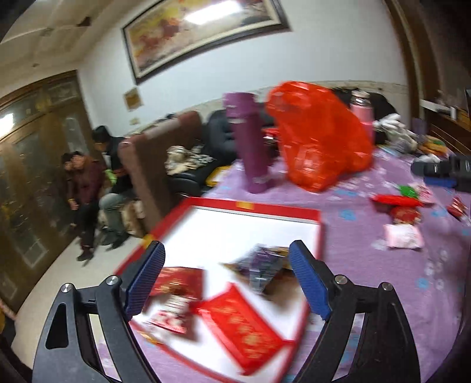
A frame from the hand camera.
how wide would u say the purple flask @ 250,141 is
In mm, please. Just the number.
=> 61
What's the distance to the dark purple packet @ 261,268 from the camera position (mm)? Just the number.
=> 176
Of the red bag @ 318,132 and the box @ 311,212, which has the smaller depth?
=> box
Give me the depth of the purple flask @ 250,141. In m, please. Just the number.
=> 0.352
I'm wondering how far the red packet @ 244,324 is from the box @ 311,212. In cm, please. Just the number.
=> 19.8
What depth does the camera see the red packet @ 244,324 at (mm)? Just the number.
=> 148
